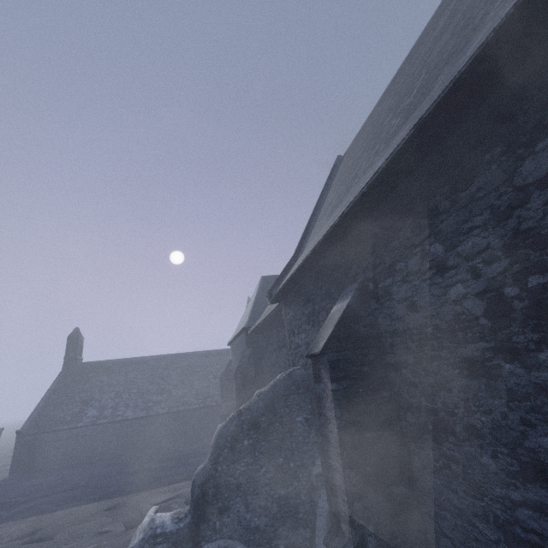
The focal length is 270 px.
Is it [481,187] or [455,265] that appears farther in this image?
[455,265]

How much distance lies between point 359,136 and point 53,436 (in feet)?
106

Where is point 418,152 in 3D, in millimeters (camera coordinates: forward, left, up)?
(3453, -1818, 1527)

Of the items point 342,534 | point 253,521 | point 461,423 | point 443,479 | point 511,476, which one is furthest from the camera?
point 253,521

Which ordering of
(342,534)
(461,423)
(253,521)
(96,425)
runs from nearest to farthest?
(461,423), (342,534), (253,521), (96,425)

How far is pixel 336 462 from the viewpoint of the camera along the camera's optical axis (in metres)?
3.84

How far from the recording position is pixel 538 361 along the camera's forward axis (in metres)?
2.43

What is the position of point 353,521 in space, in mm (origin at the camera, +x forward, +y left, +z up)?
(3510, -1015, -3175)

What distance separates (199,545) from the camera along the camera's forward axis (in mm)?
5676

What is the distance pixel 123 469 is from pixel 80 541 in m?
10.9

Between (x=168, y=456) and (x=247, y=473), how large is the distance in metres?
19.2

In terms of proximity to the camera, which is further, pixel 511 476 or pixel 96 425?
pixel 96 425

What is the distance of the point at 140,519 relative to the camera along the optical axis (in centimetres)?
1091

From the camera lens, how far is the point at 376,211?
14.7ft

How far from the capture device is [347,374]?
4191 millimetres

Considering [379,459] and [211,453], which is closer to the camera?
[379,459]

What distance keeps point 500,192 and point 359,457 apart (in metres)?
3.69

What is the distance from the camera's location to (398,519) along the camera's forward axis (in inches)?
144

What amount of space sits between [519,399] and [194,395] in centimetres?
3028

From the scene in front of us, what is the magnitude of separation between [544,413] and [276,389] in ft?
18.3

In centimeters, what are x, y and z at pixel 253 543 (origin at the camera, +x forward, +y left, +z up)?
(586, 45, -575)

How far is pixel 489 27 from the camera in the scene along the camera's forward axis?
8.30 feet

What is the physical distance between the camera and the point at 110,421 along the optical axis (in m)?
24.9
